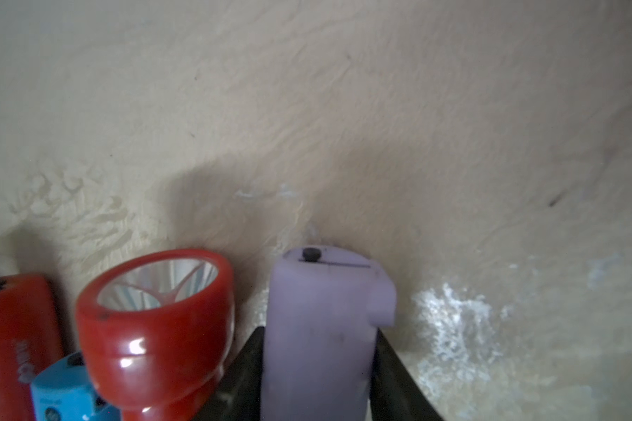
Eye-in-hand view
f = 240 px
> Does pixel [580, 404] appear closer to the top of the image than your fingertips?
no
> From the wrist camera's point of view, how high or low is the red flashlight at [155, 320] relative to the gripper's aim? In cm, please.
up by 3.3
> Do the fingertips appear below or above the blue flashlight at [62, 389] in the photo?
above
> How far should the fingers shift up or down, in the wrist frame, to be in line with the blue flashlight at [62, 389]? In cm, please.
down by 2.1
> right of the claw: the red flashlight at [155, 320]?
no
